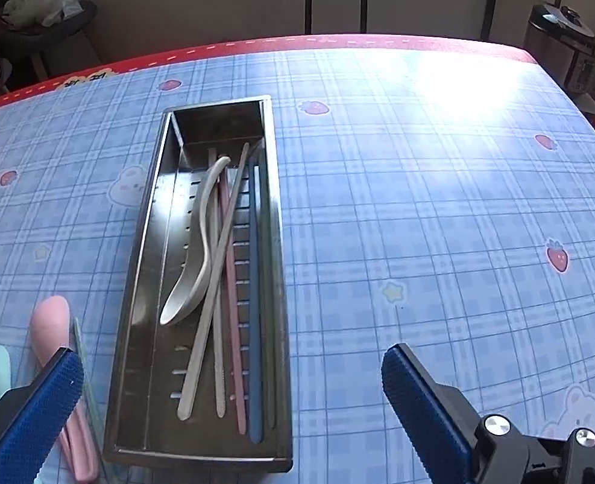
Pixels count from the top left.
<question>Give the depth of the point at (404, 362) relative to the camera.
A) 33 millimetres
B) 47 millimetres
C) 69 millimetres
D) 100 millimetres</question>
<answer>D)</answer>
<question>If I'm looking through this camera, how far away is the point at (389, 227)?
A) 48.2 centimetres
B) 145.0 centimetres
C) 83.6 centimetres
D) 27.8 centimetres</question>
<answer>D)</answer>
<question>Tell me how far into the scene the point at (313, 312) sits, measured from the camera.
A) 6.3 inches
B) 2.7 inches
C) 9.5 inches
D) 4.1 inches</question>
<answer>C)</answer>
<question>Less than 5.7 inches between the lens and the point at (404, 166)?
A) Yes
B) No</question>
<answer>B)</answer>
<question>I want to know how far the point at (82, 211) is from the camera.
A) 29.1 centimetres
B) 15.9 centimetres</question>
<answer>A)</answer>
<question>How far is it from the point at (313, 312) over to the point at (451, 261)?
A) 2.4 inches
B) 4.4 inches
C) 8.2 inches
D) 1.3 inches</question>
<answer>B)</answer>
